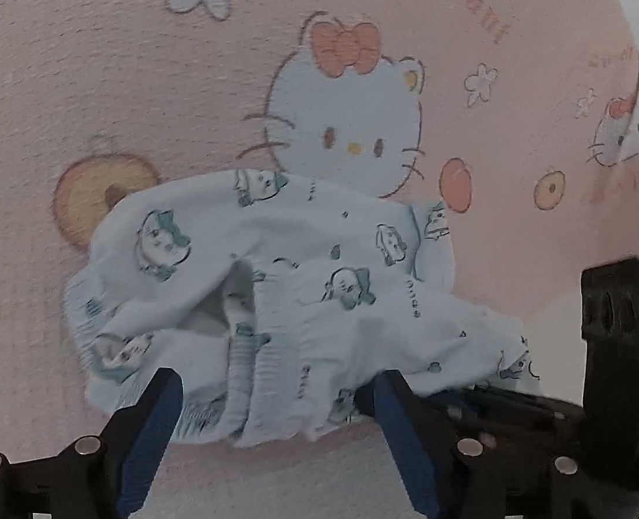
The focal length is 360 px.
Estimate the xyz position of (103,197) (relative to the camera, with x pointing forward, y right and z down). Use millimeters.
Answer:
(178, -124, -37)

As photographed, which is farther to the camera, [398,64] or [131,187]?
[398,64]

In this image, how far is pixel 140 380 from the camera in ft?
0.461

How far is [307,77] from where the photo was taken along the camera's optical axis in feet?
0.750

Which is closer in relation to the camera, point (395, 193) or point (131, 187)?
point (131, 187)

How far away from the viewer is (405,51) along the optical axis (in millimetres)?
259

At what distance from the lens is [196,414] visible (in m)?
0.145

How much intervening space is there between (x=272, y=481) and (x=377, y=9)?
1.097 feet

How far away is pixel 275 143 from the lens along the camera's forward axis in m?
0.232

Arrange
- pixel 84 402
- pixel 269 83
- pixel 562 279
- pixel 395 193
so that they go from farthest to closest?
pixel 562 279, pixel 395 193, pixel 269 83, pixel 84 402

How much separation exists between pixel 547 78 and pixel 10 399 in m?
0.598

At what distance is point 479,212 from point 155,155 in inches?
12.43

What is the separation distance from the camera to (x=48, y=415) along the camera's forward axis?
12.8 centimetres

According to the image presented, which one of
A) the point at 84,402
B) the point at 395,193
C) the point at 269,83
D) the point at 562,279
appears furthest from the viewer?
the point at 562,279

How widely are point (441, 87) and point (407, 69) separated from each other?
0.146ft

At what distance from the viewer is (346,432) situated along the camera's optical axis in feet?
0.644

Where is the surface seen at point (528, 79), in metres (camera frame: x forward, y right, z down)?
(0.339, 0.259, -0.217)

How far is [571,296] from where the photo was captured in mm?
427

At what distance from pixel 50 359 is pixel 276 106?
0.681 ft

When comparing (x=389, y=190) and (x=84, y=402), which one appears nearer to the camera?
(x=84, y=402)

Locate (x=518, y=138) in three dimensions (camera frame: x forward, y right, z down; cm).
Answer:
(35.8, 23.8, -14.2)

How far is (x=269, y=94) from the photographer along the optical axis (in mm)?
219
